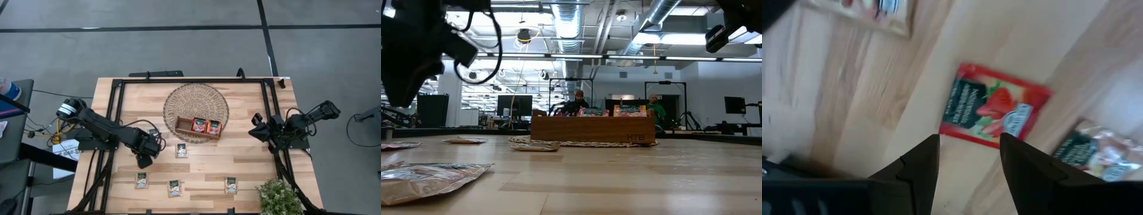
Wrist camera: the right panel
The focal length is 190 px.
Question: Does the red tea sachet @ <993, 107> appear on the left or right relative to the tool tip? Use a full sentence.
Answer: For alignment with the red tea sachet @ <993, 107>, the direction of travel is right.

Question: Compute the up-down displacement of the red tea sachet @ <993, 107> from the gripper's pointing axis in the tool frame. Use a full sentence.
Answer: In the wrist view, the vertical jog that puts the tool tip in line with the red tea sachet @ <993, 107> is 0.002 meters up.

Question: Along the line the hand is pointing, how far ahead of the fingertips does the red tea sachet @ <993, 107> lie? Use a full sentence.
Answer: The gripper's remaining advance to be level with the red tea sachet @ <993, 107> is 0.055 meters.

